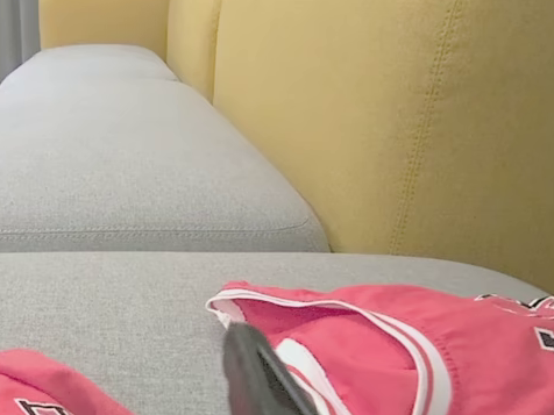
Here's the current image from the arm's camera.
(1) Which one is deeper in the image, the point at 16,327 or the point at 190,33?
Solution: point at 190,33
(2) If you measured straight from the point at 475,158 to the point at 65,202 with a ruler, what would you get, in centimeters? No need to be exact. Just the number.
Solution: 42
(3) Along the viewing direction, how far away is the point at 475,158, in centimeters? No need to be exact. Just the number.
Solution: 65
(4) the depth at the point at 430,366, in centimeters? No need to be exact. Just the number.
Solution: 28
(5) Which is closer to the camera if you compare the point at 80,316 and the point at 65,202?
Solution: point at 80,316
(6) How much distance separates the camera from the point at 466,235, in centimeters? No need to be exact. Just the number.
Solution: 67
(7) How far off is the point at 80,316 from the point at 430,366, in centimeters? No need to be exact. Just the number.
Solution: 19
